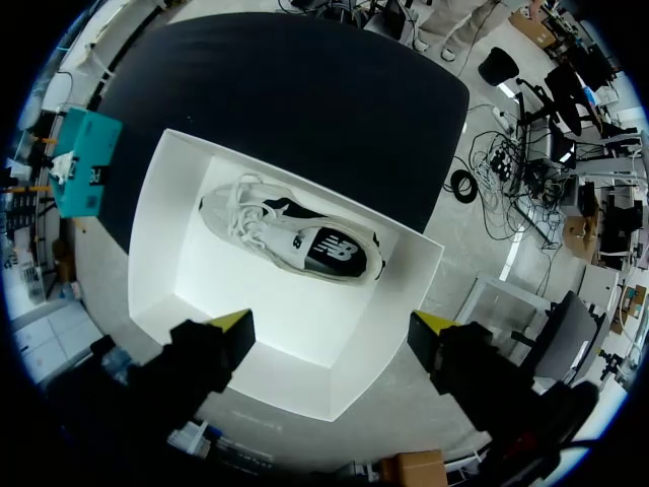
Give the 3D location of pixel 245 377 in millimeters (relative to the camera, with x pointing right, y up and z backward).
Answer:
(-133, -222, -270)

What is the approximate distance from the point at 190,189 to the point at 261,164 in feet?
0.65

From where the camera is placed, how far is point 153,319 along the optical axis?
26.3 centimetres

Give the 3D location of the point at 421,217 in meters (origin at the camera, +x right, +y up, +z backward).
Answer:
(0.159, 0.037, -0.343)

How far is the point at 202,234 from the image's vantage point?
34.6cm

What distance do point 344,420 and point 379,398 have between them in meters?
0.39

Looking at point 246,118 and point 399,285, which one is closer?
point 399,285

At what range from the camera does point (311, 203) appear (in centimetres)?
34.2

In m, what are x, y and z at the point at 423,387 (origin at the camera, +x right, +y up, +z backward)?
(0.736, -1.152, -1.250)

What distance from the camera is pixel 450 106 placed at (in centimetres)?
31.6

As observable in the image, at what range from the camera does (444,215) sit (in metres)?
1.09

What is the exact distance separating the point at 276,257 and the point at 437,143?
0.34 meters

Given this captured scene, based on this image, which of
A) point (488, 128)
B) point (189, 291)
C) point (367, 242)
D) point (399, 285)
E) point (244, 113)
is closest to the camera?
point (367, 242)

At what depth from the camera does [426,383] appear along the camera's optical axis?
124.5 cm

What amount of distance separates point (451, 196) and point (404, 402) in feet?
5.16

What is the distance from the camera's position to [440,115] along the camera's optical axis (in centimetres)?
32.0

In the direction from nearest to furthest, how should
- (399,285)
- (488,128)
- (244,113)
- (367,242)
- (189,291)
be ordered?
(367,242), (399,285), (244,113), (189,291), (488,128)

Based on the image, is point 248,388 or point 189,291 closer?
point 248,388

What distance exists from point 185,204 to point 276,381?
344mm

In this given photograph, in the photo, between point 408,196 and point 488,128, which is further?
point 488,128

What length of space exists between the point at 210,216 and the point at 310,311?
23.3 cm

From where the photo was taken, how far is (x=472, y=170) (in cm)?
105.1

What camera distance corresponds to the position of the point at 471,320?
3.803ft
